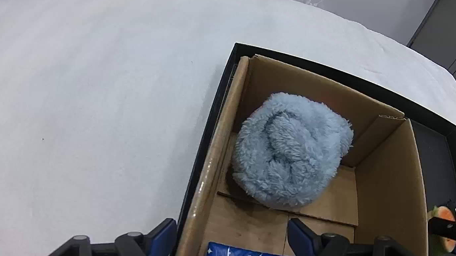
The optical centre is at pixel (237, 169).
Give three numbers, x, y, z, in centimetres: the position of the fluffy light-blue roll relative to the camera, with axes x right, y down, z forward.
3.4, -0.4, 15.0
